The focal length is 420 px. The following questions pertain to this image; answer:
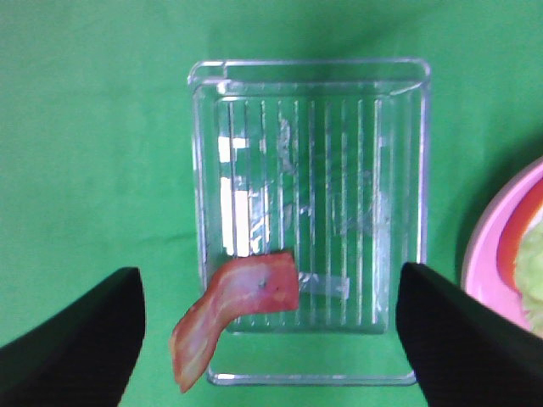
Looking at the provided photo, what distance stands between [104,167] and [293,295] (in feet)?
0.516

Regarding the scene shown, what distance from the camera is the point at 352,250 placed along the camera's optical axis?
0.966 ft

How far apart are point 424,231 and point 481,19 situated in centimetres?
14.2

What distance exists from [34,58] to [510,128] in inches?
12.45

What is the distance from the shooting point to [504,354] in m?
0.074

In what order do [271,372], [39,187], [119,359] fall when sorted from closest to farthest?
[119,359] < [39,187] < [271,372]

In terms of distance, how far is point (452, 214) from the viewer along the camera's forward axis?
0.290 metres

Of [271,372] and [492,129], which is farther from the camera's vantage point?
[271,372]

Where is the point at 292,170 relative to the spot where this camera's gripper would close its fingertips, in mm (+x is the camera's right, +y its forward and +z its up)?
(15, 165, 42)

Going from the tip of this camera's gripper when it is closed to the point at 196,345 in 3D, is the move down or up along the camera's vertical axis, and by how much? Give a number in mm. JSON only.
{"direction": "down", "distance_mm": 59}

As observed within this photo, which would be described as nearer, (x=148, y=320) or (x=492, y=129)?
(x=492, y=129)

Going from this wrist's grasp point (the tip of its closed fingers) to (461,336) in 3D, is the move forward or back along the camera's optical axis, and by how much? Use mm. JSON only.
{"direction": "back", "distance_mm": 33}

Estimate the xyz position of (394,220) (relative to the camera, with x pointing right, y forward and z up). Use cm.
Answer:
(8.6, 28.9, -2.5)

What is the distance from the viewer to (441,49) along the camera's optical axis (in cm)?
27.2

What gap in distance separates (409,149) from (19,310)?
29.9 cm

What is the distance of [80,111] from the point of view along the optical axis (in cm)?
28.1

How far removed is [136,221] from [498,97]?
25.8cm

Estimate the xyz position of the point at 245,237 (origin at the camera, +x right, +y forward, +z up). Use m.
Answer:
(-0.017, 0.294, -0.037)

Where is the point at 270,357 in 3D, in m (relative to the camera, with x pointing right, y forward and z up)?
(0.000, 0.311, -0.127)

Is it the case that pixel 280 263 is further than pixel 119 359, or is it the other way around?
pixel 280 263

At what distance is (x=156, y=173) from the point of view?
0.288m

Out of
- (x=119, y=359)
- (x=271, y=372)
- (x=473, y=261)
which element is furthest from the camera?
(x=271, y=372)

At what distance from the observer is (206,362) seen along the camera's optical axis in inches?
9.72

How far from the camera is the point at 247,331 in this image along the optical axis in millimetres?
307

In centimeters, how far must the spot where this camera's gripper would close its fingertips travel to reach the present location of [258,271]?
17.6

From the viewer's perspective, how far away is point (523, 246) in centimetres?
26.9
